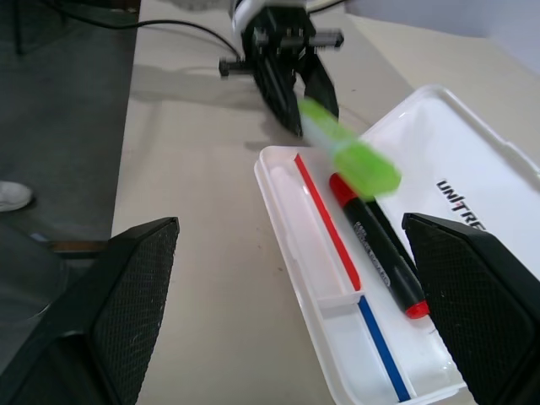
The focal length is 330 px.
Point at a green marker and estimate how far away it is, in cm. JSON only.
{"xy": [366, 170], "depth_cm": 24.1}
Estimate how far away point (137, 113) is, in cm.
32.6
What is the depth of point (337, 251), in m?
0.256
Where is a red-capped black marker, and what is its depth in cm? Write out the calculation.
Pixel: (392, 267)
Edge pixels: (367, 252), (389, 238)
Apparent size = sqrt((389 - 367)^2 + (252 - 238)^2) = 26 px
Real size ≈ 2.0 cm
Distance from the camera = focal length * real size / apparent size = 330 * 2.0 / 26 = 25.4 cm
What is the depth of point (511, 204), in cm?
23.6
